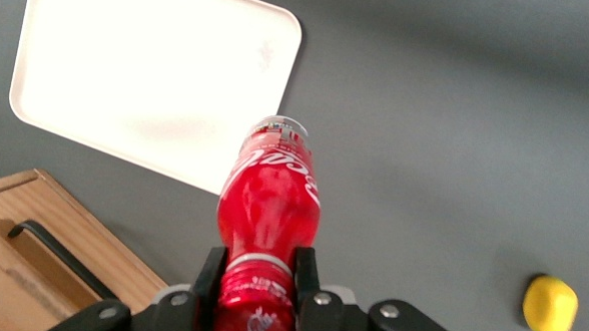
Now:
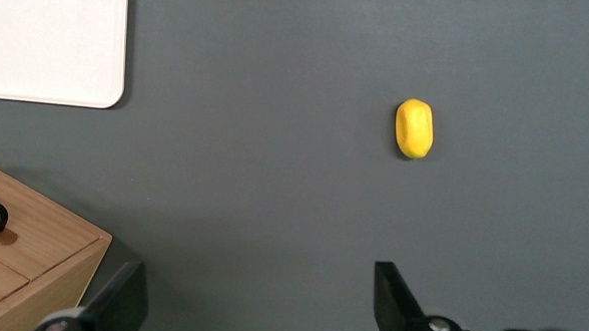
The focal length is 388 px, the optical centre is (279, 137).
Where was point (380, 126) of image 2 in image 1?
[509, 288]
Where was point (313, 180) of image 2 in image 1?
hidden
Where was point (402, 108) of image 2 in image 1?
[544, 287]
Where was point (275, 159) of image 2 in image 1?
[390, 290]
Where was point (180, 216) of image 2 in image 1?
hidden
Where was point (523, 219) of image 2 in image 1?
out of view
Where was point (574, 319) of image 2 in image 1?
out of view
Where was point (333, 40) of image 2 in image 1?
[490, 192]
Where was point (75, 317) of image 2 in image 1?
on the gripper
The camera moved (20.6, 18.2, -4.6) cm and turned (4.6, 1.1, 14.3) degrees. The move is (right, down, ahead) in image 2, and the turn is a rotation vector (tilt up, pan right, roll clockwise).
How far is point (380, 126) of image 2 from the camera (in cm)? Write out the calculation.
In image 1: (509, 288)
Lens distortion: small
With the camera's turn undone = (509, 288) rotated by (-4.6, -1.1, -14.3) degrees = (540, 260)
Disparity in x = 540 - 380 = 160 px
Pixels from centre = 540 - 279 = 261 px
Depth = (focal length * move right - pixels from centre * move ahead) / disparity = (388 * 20.6 - 261 * (-4.6)) / 160 = (7992.8 - (-1200.6)) / 160 = 9193.4 / 160 = 57.5 cm
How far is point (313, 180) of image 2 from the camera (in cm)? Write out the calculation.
In image 1: hidden, so can't triangulate
Depth: about 57.6 cm
